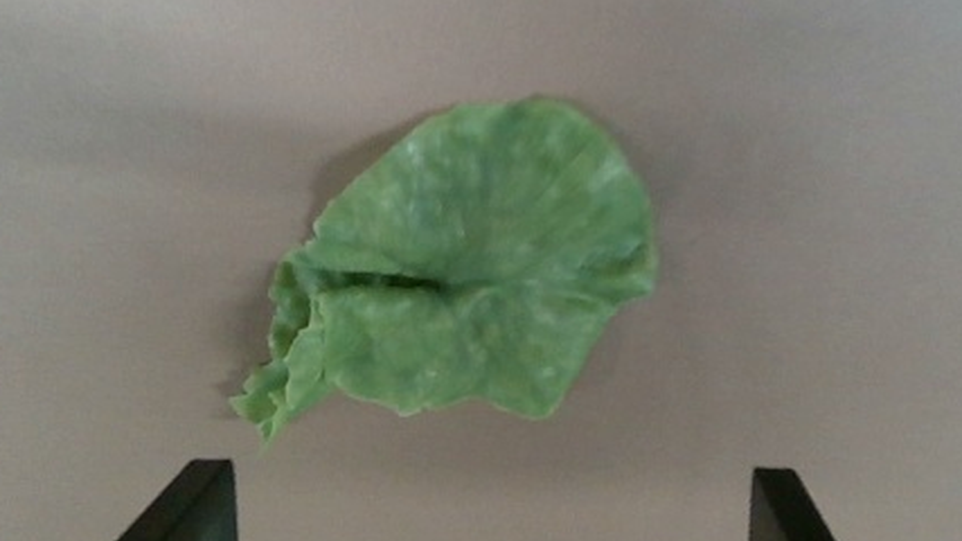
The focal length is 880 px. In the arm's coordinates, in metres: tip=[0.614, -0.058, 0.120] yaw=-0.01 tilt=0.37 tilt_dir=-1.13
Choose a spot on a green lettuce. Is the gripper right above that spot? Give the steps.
Green lettuce: at (465, 273)
Going straight down, the gripper lands at: (449, 223)
Offset right in the image ≈ 0.003 m
Offset up in the image ≈ -0.019 m
Image right, in the arm's axes = (cos(yaw), sin(yaw)) = (cos(-0.01), sin(-0.01)) = (1.000, -0.010)
Image up, in the arm's axes = (-sin(yaw), cos(yaw)) = (0.010, 1.000)
Move = offset right · image right + offset up · image up = 0.003 · (1.000, -0.010) + (-0.019) · (0.010, 1.000) = (0.003, -0.019) m
Target = tip + move = (0.614, -0.058) + (0.003, -0.019) = (0.617, -0.077) m
Length of the move = √(0.003² + (-0.019)²) = 0.019 m
Lined up (within 0.02 m)? 0.019 < 0.02, so yes
